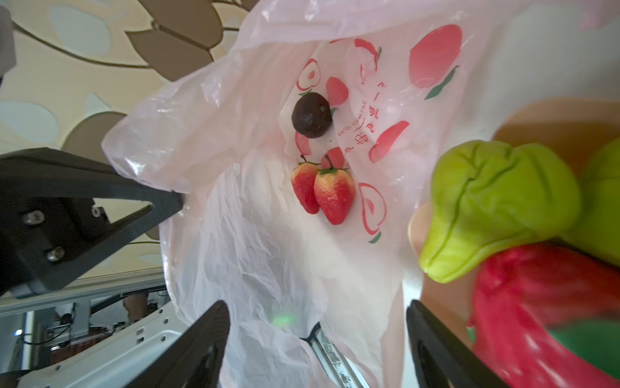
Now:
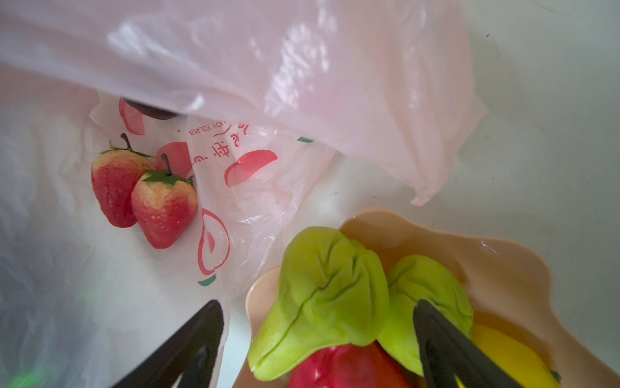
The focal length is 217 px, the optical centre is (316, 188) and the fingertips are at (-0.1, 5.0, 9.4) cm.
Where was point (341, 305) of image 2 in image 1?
[501, 188]
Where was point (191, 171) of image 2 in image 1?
[345, 162]
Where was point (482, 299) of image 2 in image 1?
out of view
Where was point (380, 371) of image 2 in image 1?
[590, 273]
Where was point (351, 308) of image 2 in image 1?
[513, 188]
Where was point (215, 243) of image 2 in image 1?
[374, 206]
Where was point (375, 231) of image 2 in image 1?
[540, 129]
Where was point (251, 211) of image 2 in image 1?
[396, 174]
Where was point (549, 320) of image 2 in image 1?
out of view
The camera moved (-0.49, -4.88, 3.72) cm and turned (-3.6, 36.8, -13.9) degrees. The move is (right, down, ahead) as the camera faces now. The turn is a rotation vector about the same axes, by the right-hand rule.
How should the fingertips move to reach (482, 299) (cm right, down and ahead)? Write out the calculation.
In image 1: out of view, so can't triangulate
Depth by eye ~ 16.0 cm
Right of the camera ~ 12.3 cm
Down from the camera ~ 7.7 cm
From the fingertips = (right, down, depth) - fingertips = (12.3, 7.7, 16.0) - (-0.1, 5.0, 9.4) = (12.4, 2.7, 6.6) cm
Between the fingers? no
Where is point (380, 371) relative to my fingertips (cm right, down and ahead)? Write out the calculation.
In image 1: (590, 273)
Lens distortion: small, but non-square pixels can throw off triangulation
Depth by eye ~ 12.8 cm
Right of the camera ~ 3.8 cm
Down from the camera ~ 10.1 cm
From the fingertips = (right, down, depth) - fingertips = (3.8, 10.1, 12.8) - (-0.1, 5.0, 9.4) = (3.9, 5.1, 3.4) cm
Between the fingers? no
